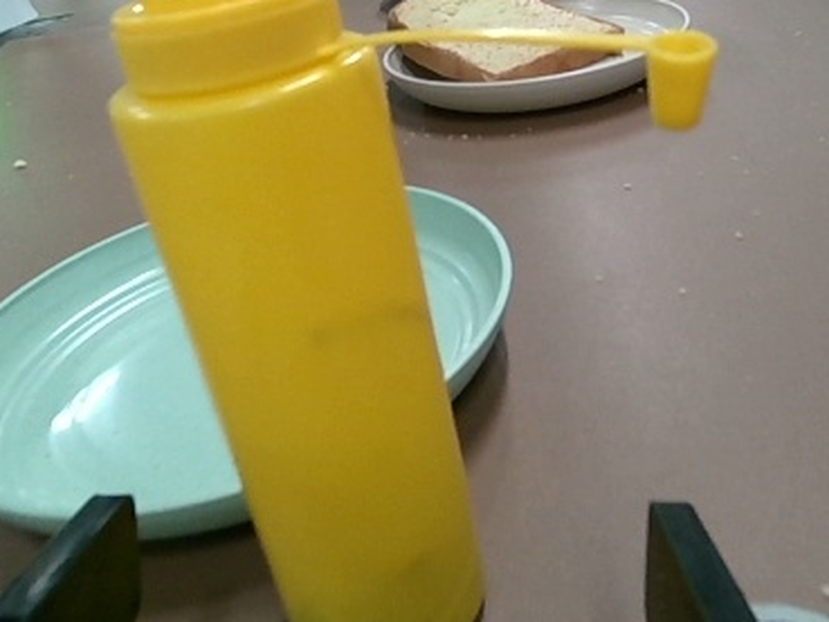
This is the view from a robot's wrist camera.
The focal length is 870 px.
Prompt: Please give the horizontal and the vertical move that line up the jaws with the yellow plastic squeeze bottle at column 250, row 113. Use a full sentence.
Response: Aligning the claw with the yellow plastic squeeze bottle at column 250, row 113 in the gripper's own frame takes 2.1 centimeters to the left and 7.6 centimeters up.

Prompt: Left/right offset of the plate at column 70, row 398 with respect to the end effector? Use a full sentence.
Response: With respect to the gripper tips, the lateral displacement of the plate at column 70, row 398 is 12.0 centimeters to the left.

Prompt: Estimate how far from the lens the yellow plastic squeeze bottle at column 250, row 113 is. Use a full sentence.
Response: The distance between the lens and the yellow plastic squeeze bottle at column 250, row 113 is 13.3 centimeters.

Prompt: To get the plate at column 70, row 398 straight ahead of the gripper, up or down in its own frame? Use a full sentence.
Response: In gripper coordinates, pointing straight at the plate at column 70, row 398 requires the gripper to move down.

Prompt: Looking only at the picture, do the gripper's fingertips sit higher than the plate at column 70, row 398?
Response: Nope.

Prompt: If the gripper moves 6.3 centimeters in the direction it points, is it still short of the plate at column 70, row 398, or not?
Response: Yep

